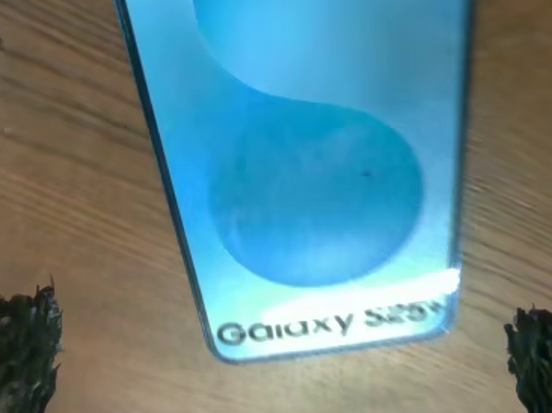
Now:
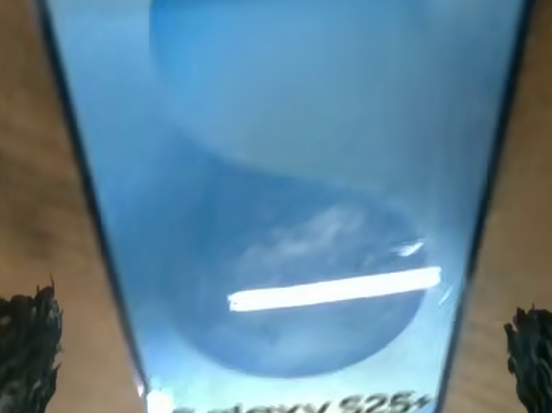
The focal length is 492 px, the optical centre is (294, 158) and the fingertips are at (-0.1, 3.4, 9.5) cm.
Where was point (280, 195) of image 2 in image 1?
[299, 121]
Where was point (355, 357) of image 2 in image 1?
[372, 263]
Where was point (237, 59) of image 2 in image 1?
[258, 10]
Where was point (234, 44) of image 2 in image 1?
out of view
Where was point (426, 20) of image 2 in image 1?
out of view
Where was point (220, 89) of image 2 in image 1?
[247, 35]
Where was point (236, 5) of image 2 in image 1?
out of view
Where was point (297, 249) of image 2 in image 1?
[316, 167]
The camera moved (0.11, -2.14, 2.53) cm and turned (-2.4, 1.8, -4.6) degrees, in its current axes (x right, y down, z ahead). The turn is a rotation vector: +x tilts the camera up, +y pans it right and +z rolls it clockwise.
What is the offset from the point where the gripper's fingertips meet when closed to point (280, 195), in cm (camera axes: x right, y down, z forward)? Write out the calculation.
Same point in image 1: (299, 121)
Lens distortion: small
Corrected for the turn = (299, 121) rotated by (2.4, -1.8, 4.6) degrees = (287, 100)
Parallax in y = 100 - 195 = -95 px
Pixels from centre = 100 - 158 = -58 px
Depth = (focal length · move down - pixels from centre · move ahead) / parallax = (492 · (-2.14) - (-58) · 2.53) / (-95) = (-1052.88 - (-146.74)) / (-95) = -906.14 / (-95) = 9.5 cm
Right of the camera = (x - centre x) · depth / focal length = (280 - 294) · 9.5 / 492 = -0.3 cm
Down from the camera = (y - centre y) · depth / focal length = (195 - 158) · 9.5 / 492 = 0.7 cm
From the fingertips = (right, down, depth) - fingertips = (-0.3, 0.7, 9.5) - (-0.1, 3.4, 9.5) = (-0.2, -2.7, 0.0) cm
Between the fingers? no
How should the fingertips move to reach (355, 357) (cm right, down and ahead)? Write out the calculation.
Same point in image 1: (372, 263)
Lens distortion: small
Corrected for the turn = (372, 263) rotated by (2.4, -1.8, 4.6) degrees = (348, 246)
Parallax in y = 246 - 357 = -111 px
Pixels from centre = 246 - 158 = 88 px
Depth = (focal length · move down - pixels from centre · move ahead) / parallax = (492 · (-2.14) - 88 · 2.53) / (-111) = (-1052.88 - 222.64) / (-111) = -1275.52 / (-111) = 11.5 cm
Right of the camera = (x - centre x) · depth / focal length = (355 - 294) · 11.5 / 492 = 1.4 cm
Down from the camera = (y - centre y) · depth / focal length = (357 - 158) · 11.5 / 492 = 4.7 cm
From the fingertips = (right, down, depth) - fingertips = (1.4, 4.7, 11.5) - (-0.1, 3.4, 9.5) = (1.5, 1.3, 2.0) cm
Between the fingers? no
